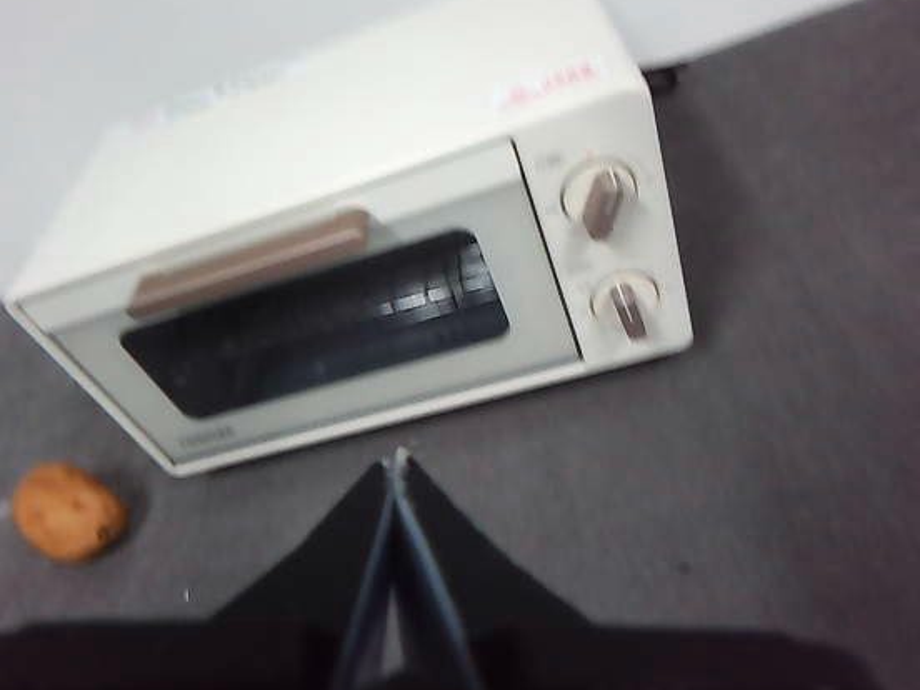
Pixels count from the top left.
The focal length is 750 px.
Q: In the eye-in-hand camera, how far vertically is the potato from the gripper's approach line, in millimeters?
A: down 229 mm
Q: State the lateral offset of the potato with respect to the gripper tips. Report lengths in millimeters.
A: left 221 mm
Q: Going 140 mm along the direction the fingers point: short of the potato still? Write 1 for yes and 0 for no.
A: 1
